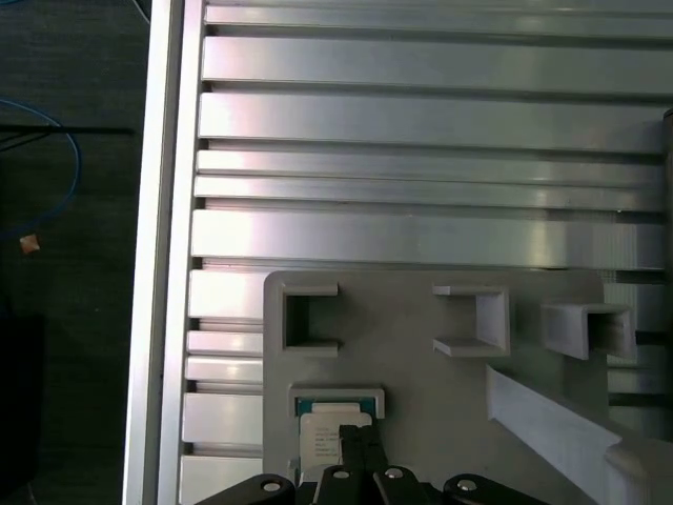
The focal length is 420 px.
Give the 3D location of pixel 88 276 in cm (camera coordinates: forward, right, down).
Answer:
(113.0, -68.0, 5.1)

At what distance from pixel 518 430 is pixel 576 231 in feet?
0.442

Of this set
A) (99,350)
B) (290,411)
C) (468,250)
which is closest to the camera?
(290,411)

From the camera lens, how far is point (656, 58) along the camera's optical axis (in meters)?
0.277

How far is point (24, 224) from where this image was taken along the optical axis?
114.3 centimetres

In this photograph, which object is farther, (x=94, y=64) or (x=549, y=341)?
(x=94, y=64)

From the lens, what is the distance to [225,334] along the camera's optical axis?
27.0cm

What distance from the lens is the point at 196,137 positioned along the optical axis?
0.278m

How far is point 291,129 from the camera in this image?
27.7 centimetres

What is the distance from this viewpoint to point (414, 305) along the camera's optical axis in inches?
10.37

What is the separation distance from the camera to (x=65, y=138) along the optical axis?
3.797 feet

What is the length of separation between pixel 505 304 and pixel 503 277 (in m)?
0.047

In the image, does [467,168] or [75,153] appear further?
[75,153]

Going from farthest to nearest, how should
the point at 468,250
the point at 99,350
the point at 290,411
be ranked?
the point at 99,350 > the point at 468,250 > the point at 290,411

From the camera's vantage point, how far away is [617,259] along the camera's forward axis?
0.270 m

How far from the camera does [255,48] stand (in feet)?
0.918

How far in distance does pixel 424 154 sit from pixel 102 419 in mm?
1186

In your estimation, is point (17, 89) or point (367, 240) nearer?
point (367, 240)

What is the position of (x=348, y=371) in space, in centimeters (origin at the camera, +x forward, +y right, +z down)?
(26.1, 0.7, 7.2)

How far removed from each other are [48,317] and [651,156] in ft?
4.363

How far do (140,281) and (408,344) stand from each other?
17.8 cm

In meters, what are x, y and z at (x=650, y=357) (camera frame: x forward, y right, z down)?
(0.268, 0.204, 0.065)

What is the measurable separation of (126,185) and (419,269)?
1100 millimetres
